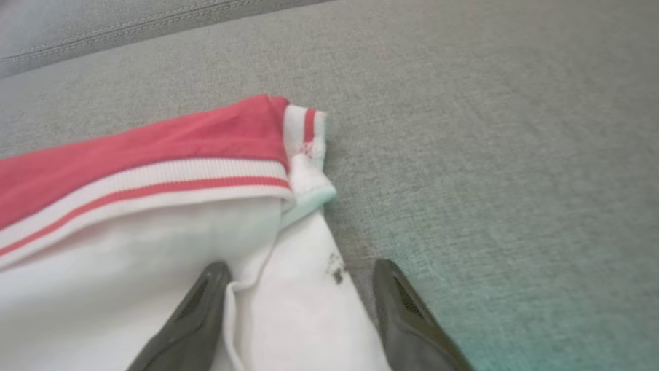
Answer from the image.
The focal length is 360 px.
Would the point at (x=256, y=79) be farther from the viewpoint than the white cloth @ (x=48, y=258)?
Answer: yes
What's the depth of the point at (x=632, y=280) in this frame?
Answer: 93 mm
Find the distance between the point at (x=434, y=30) and the camera.
Answer: 195 mm
Is the point at (x=585, y=358) farther from the camera than the point at (x=223, y=71), or is it the other way around?
Answer: the point at (x=223, y=71)
Give the depth of the point at (x=658, y=224) relative to the camera.
Answer: 104 mm
Camera-to-point at (x=73, y=6) range?
Answer: 382 mm
Judging from the image, how far is the point at (x=632, y=280) from the white cloth @ (x=48, y=258)?
Answer: 151 mm
How far apart, point to point, are the point at (x=658, y=224) and the point at (x=434, y=30)?
Answer: 131 mm
